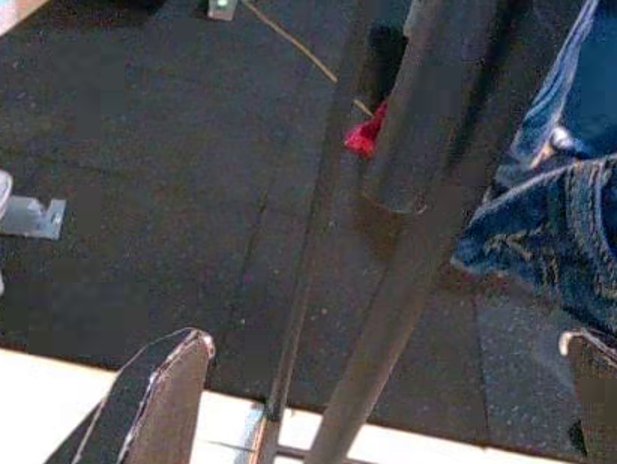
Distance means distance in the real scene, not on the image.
(1) Say how far the spot at pixel (14, 356) is from the spot at pixel (68, 212).
Solution: 32.3 centimetres
(2) Checking: how far is the spot at pixel (355, 380) from my camera right now?
Solution: 24.4 centimetres
(3) If I'm looking through this camera, how far away is the spot at pixel (68, 212)?
Solution: 115.5 centimetres
(4) How far back from the lens is the spot at pixel (14, 356)?
Solution: 91.9 centimetres
(5) How far is the spot at pixel (248, 422) from the spot at pixel (59, 350)?
Solution: 30.8 centimetres
(6) How far is the spot at pixel (59, 350) from where the picture was taken?
Solution: 93.8 centimetres
(7) What's the distance to the spot at pixel (248, 422) from the camera position?
Solution: 90.6 centimetres
(8) Quick one: depth of the spot at pixel (9, 415)?
Solution: 85.2 centimetres
